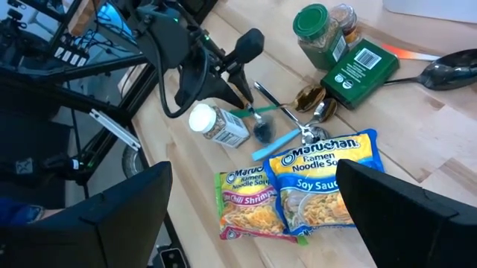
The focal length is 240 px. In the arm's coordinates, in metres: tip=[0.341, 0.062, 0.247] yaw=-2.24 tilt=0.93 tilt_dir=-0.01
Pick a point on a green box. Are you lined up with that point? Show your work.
Green box: pixel (363, 70)
Spot straight below the gripper: (378, 199)
Offset right in the image ~ 0.015 m, after correcting for the viewing angle (in raw pixels, the point is left of the landing spot)
Offset up in the image ~ 0.161 m
Image right, in the arm's axes = (cos(yaw), sin(yaw)) = (cos(-2.24), sin(-2.24)) = (-0.620, -0.784)
Image up, in the arm's axes = (-sin(yaw), cos(yaw)) = (0.784, -0.620)
Move = offset right * image right + offset up * image up = 0.015 * (-0.620, -0.784) + 0.161 * (0.784, -0.620) = (0.117, -0.112) m
New position = tip + move = (0.341, 0.062) + (0.117, -0.112) = (0.458, -0.050) m
Length of the move = sqrt(0.117**2 + (-0.112)**2) = 0.162 m
Lined up (within 0.02 m)? 0.162 >= 0.02, so no
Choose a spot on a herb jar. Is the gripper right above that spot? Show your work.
Herb jar: pixel (317, 29)
Spot straight below the gripper: (378, 199)
Offset right in the image ~ -0.014 m
Offset up in the image ~ 0.192 m
Image right, in the arm's axes = (cos(yaw), sin(yaw)) = (cos(-2.24), sin(-2.24)) = (-0.620, -0.784)
Image up, in the arm's axes = (-sin(yaw), cos(yaw)) = (0.784, -0.620)
Move = offset right * image right + offset up * image up = -0.014 * (-0.620, -0.784) + 0.192 * (0.784, -0.620) = (0.159, -0.108) m
New position = tip + move = (0.341, 0.062) + (0.159, -0.108) = (0.500, -0.046) m
Length of the move = sqrt(0.159**2 + (-0.108)**2) = 0.192 m
Lined up (within 0.02 m)? 0.192 >= 0.02, so no
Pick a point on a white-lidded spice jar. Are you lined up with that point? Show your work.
White-lidded spice jar: pixel (222, 127)
Spot straight below the gripper: (378, 199)
Offset right in the image ~ -0.181 m
Offset up in the image ~ 0.112 m
Image right, in the arm's axes = (cos(yaw), sin(yaw)) = (cos(-2.24), sin(-2.24)) = (-0.620, -0.784)
Image up, in the arm's axes = (-sin(yaw), cos(yaw)) = (0.784, -0.620)
Move = offset right * image right + offset up * image up = -0.181 * (-0.620, -0.784) + 0.112 * (0.784, -0.620) = (0.200, 0.072) m
New position = tip + move = (0.341, 0.062) + (0.200, 0.072) = (0.541, 0.134) m
Length of the move = sqrt(0.200**2 + 0.072**2) = 0.213 m
Lined up (within 0.02 m)? 0.213 >= 0.02, so no
